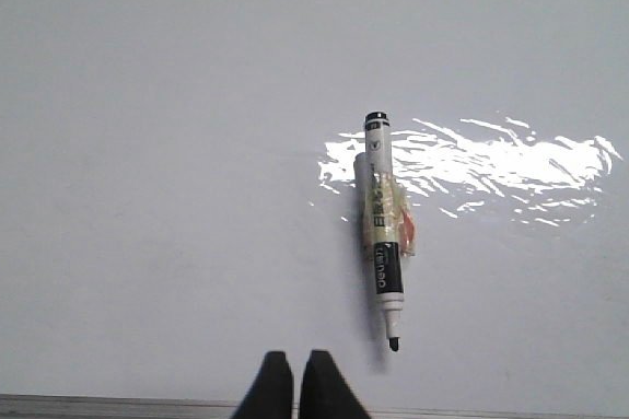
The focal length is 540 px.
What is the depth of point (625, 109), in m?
0.355
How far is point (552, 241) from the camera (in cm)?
32.1
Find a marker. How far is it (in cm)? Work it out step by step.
Pixel: (379, 149)
Opposite edges: (376, 112), (393, 350)
Apparent size = √((393 - 376)² + (350 - 112)²) = 239 px
Real size ≈ 13.5 cm
Depth = focal length × real size / apparent size = 540 × 13.5 / 239 = 30.5 cm
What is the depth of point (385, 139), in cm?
30.8
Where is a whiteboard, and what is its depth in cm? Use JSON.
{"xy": [152, 208], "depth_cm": 31.8}
